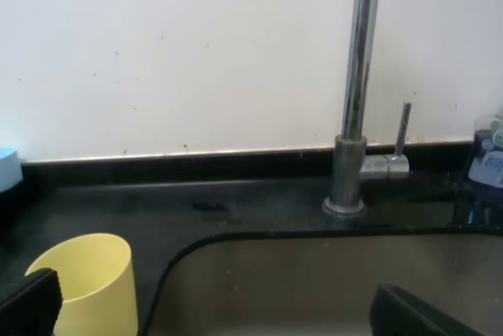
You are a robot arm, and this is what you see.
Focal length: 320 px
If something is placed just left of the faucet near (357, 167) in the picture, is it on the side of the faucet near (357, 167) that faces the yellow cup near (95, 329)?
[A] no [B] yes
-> [B]
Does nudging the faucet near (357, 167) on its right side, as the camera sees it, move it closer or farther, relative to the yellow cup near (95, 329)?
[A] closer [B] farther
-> [A]
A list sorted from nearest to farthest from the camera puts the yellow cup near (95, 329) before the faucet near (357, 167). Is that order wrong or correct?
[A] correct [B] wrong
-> [A]
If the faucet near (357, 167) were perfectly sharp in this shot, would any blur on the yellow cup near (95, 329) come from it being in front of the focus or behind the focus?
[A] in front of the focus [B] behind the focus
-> [A]
